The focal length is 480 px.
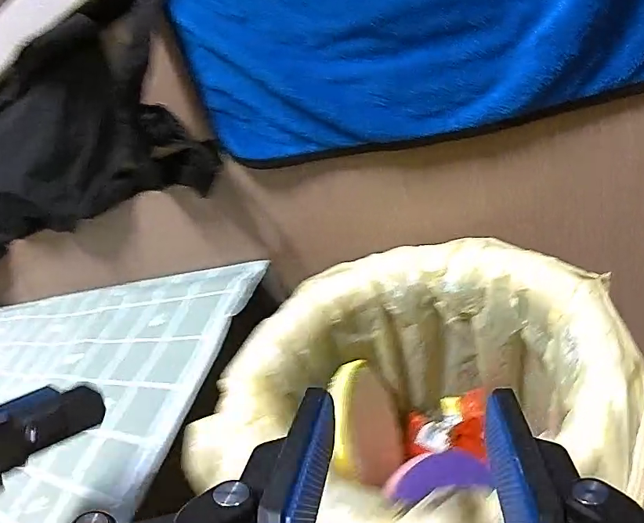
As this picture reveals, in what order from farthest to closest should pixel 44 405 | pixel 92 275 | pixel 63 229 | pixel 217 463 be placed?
1. pixel 92 275
2. pixel 63 229
3. pixel 217 463
4. pixel 44 405

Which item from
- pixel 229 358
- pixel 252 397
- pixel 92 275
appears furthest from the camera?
pixel 92 275

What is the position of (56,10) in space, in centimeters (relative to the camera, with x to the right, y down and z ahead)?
(-24.3, -21.5, 33.4)

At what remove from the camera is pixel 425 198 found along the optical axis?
0.354 metres

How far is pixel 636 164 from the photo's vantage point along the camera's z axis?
28.2cm

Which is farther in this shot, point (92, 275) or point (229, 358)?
point (92, 275)

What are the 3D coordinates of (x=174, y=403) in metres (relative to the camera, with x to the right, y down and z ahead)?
(-0.105, 0.096, 0.315)

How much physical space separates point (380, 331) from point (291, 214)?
12.2 centimetres

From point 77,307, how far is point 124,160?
0.212 meters

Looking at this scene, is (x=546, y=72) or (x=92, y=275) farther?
(x=92, y=275)

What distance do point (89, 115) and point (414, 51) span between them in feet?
0.976

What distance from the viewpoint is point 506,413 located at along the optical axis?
0.100 meters

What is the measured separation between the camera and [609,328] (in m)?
0.221

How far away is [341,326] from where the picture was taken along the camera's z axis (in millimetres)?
346

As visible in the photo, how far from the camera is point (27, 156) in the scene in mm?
426

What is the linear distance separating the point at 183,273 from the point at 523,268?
0.330 m

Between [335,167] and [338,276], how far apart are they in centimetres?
8.4

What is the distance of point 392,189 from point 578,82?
0.157 metres

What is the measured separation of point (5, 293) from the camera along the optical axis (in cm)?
66.7

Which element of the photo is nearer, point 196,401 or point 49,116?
point 196,401

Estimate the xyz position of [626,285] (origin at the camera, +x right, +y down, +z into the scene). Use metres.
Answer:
(0.246, 0.019, 0.336)

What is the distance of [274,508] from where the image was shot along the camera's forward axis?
76 mm

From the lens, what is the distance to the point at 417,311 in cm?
34.7
